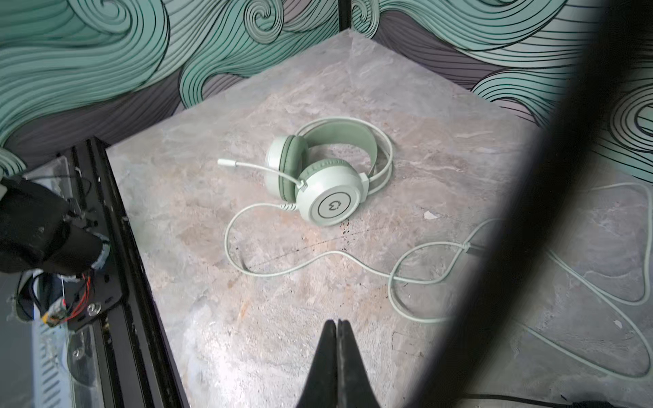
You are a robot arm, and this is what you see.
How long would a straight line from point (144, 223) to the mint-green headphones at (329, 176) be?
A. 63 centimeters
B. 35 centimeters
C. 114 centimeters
B.
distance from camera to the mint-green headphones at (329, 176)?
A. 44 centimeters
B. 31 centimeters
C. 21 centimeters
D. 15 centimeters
B.
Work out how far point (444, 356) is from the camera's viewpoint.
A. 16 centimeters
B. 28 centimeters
B.
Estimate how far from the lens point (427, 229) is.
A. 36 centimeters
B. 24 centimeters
A.
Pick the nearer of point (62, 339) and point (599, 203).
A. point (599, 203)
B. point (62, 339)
B.
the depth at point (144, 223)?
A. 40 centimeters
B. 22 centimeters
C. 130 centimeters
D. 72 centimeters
A.
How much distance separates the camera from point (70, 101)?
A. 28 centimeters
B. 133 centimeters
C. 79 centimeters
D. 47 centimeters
D.
